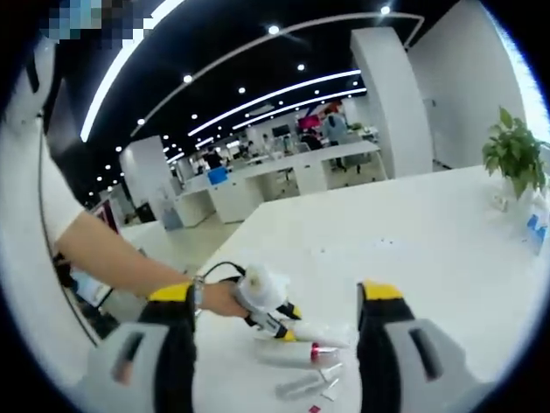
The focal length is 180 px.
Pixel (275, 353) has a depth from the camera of 0.27 m.
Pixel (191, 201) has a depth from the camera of 3.50 m.
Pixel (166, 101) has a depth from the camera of 2.63 m.
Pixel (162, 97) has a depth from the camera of 2.56 m.
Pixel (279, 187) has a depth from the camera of 3.95 m.
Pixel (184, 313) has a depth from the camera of 0.07 m.
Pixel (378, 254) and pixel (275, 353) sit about 0.38 m from each other.
